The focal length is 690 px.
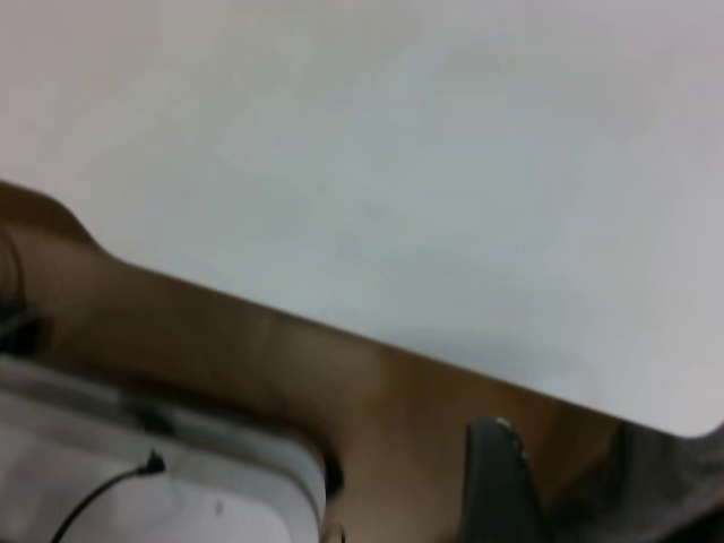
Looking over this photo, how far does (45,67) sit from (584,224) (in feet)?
1.162

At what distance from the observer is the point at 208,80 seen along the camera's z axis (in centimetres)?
43.8

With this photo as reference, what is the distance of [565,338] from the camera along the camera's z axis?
439 mm

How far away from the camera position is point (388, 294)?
1.437 feet

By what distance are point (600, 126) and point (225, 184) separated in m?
0.242

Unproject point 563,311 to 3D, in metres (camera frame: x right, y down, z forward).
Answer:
(0.132, 0.022, 0.440)

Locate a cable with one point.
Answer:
(155,464)

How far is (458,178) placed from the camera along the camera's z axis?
17.35 inches

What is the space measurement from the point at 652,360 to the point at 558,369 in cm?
6.0

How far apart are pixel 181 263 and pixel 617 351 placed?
0.923 feet

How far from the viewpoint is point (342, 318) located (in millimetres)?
437

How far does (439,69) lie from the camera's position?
44.1 centimetres

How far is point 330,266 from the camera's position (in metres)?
0.438

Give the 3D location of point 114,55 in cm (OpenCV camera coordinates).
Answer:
(-15.2, -13.9, 43.7)

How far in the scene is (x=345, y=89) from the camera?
0.440m
